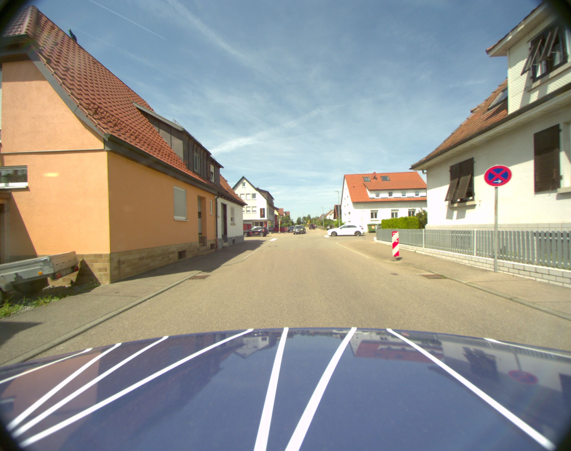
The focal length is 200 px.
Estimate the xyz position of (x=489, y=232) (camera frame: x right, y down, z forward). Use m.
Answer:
(7.05, 0.16, 6.97)

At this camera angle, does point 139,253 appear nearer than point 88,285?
No

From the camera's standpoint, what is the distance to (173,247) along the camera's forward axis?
27.2 feet

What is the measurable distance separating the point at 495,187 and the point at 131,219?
34.9 ft

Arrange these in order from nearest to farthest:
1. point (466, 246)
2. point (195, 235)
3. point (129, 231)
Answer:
point (129, 231) → point (466, 246) → point (195, 235)

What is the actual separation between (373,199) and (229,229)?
21743 millimetres

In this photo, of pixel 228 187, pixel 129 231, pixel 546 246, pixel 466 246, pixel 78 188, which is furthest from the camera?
pixel 228 187

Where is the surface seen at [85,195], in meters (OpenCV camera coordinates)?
(-5.29, -0.85, 5.28)

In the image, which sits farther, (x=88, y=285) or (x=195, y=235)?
(x=195, y=235)

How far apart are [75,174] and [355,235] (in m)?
24.4

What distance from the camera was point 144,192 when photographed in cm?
677

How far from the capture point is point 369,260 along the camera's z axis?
355 inches

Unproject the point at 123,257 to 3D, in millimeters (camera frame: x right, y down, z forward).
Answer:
(-4746, 851, 5823)

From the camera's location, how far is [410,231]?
11.1m

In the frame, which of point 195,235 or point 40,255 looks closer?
point 40,255

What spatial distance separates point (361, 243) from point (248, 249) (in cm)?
850

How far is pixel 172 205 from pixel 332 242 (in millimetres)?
13238

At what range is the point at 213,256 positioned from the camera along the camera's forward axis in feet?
35.9

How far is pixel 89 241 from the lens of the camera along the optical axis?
5334mm

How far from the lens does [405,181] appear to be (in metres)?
31.0

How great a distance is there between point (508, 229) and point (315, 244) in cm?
1111

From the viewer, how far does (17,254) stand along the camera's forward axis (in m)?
5.42

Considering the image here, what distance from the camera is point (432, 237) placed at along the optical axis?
28.1ft
